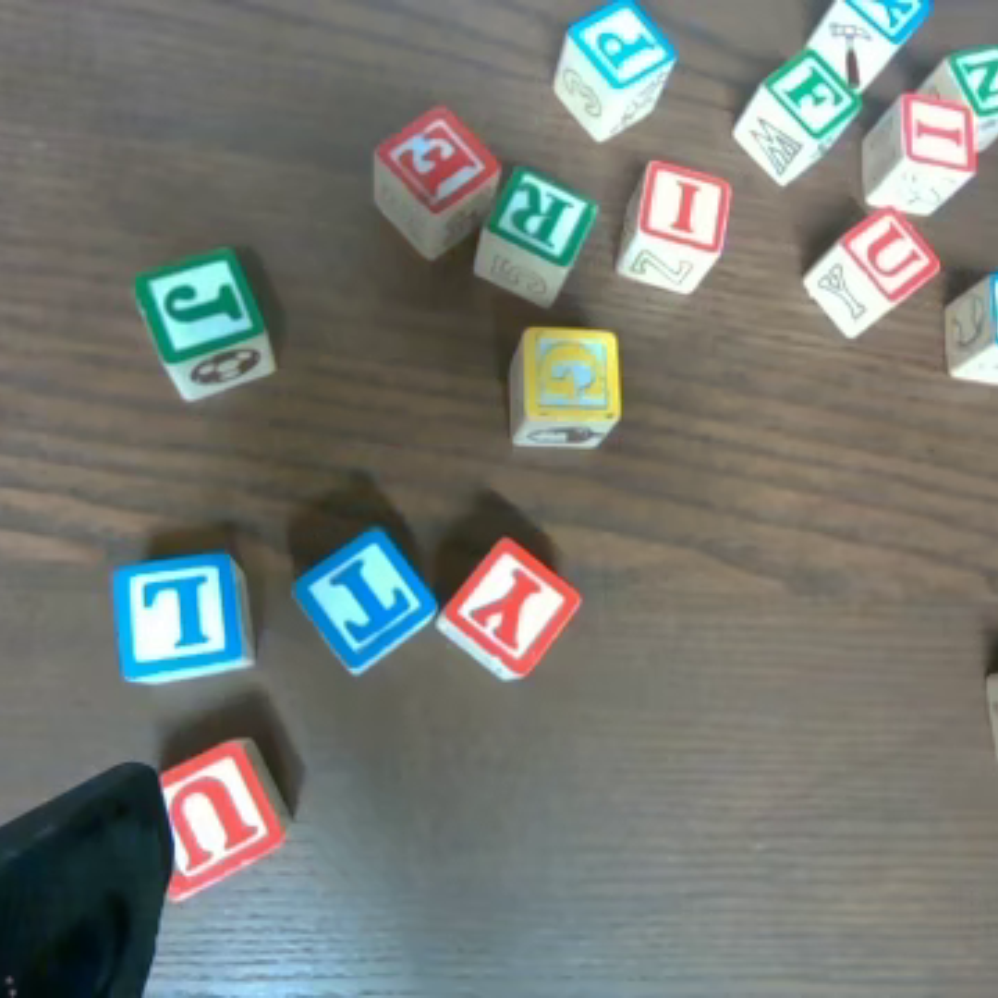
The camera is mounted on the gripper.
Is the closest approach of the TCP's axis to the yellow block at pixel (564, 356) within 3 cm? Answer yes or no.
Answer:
Yes
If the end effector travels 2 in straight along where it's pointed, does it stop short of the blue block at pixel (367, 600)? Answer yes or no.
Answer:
Yes
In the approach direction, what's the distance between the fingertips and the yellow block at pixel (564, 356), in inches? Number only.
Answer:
7.9
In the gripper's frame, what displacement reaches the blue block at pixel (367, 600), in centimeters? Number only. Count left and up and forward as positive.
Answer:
(6.0, -6.3, 14.2)
